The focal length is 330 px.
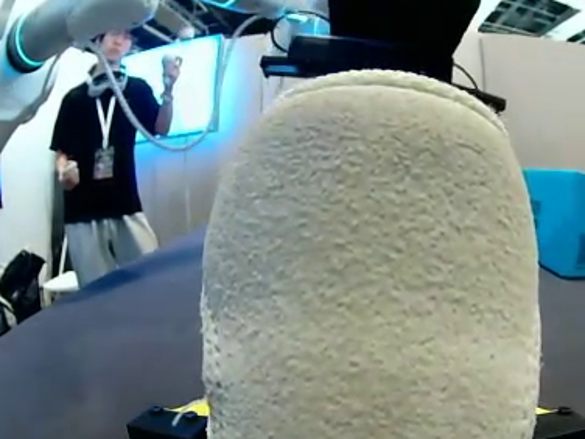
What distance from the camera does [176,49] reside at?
6.213ft

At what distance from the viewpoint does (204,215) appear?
206.5 centimetres

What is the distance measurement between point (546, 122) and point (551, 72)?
13.40 inches

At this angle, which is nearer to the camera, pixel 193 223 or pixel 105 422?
pixel 105 422

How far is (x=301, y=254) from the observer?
5.3 cm

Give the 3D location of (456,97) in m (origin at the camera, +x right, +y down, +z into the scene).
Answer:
(0.032, -0.026, 0.058)

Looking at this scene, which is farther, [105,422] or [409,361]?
[105,422]

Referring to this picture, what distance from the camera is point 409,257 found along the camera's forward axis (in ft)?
0.161

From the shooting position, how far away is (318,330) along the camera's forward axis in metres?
0.048

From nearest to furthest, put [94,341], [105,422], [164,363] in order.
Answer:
[105,422] → [164,363] → [94,341]

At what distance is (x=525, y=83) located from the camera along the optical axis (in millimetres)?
1481

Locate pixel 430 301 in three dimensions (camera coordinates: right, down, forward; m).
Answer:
(0.021, 0.013, 0.047)

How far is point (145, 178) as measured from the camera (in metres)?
2.101

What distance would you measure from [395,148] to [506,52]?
218.0cm

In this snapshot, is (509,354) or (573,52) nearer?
(509,354)

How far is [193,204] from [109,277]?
1.703 meters

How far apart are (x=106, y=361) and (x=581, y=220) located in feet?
1.690

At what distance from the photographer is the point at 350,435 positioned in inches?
1.62

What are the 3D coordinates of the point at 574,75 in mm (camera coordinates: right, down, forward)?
(1587, -984, 1287)

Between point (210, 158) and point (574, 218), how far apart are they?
198.1 centimetres

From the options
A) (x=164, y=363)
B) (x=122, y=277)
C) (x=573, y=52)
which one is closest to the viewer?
(x=164, y=363)

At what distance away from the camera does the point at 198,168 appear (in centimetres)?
204.6

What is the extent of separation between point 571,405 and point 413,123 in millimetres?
178
